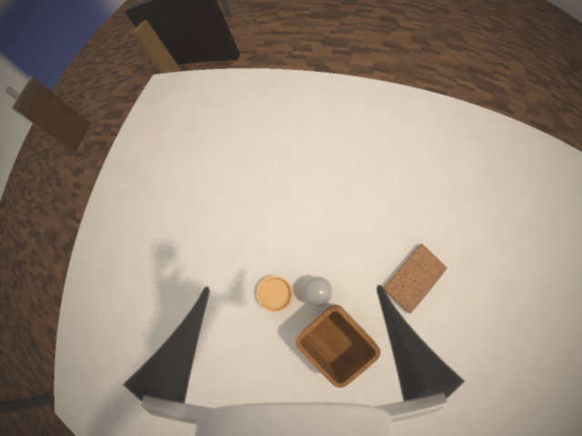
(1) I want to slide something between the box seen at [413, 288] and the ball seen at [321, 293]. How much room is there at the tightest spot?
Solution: 7.5 centimeters
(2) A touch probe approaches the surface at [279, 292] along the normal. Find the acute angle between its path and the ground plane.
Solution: 90°
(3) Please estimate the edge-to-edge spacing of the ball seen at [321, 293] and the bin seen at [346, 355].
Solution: 0.7 centimeters
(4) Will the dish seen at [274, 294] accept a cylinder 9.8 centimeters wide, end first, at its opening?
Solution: no
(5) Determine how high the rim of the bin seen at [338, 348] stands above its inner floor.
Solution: 5.0 centimeters
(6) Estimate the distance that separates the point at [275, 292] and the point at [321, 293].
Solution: 8.0 centimeters
